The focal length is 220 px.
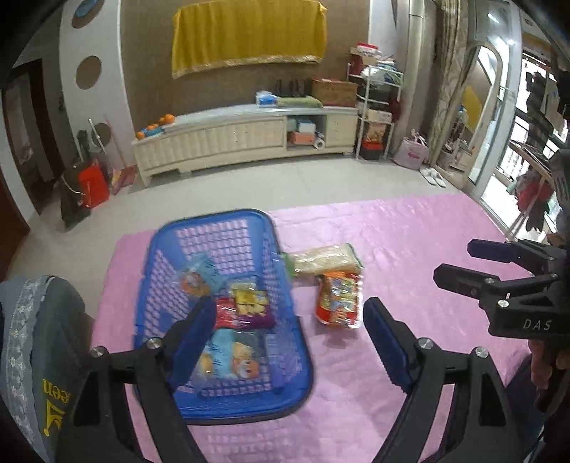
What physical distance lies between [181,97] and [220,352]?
5.996 feet

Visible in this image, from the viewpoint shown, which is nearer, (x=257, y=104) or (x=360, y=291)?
(x=360, y=291)

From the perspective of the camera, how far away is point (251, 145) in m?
1.459

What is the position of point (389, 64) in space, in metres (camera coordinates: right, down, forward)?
(0.779, -1.354, 1.140)

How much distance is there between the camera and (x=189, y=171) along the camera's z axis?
4.822 ft

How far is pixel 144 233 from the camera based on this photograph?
0.454m

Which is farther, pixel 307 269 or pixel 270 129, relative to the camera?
pixel 270 129

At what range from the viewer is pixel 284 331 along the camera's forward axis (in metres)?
0.228

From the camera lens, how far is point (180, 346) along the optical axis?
0.072 m

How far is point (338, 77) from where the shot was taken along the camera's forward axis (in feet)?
4.835

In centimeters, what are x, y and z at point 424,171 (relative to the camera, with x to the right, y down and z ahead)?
(121.5, -61.0, 160.7)

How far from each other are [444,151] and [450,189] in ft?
1.650

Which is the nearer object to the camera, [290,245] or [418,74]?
[290,245]

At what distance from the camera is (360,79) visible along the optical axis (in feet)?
4.304

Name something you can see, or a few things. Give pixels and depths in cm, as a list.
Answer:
- blue basket (228,217): 30.8 cm

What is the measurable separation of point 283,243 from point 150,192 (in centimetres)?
140.3

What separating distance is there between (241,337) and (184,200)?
1.223 metres

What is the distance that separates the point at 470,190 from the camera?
4.661ft
